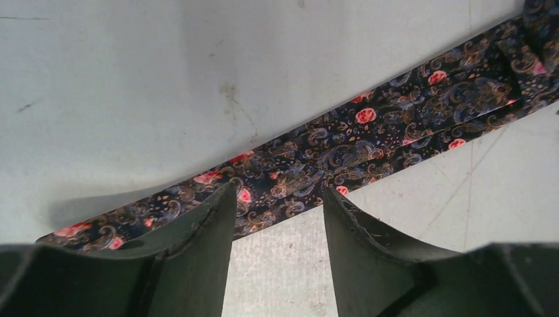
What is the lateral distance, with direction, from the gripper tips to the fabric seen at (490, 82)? right 0.140 m
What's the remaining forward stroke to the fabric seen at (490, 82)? 0.075 m
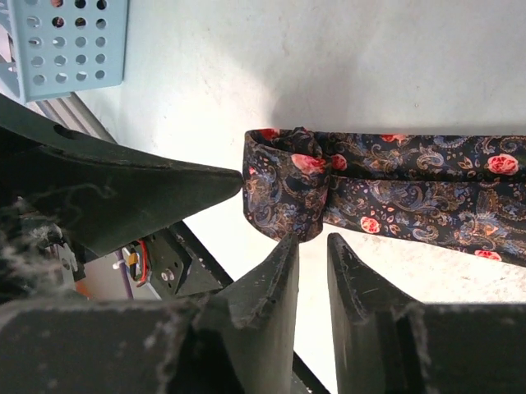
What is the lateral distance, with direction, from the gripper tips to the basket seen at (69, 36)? left 0.186 m
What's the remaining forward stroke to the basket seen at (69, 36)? 0.185 m
